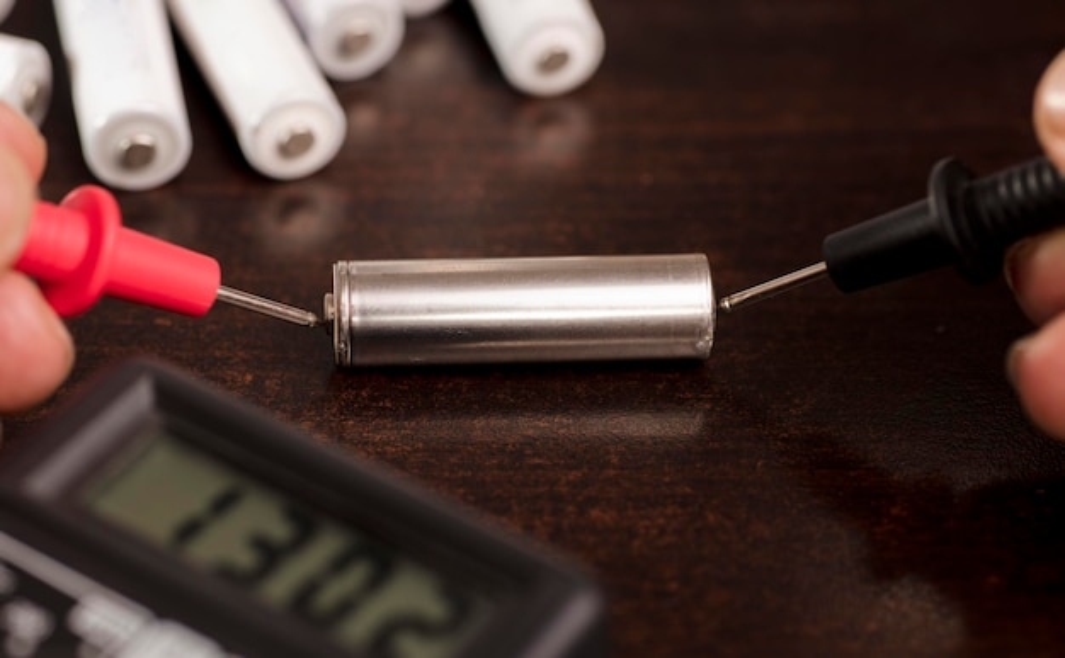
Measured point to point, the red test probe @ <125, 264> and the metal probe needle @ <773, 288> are 9 cm apart.
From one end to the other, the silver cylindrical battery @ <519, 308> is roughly 5 cm.
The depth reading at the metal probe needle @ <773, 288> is 30 cm.
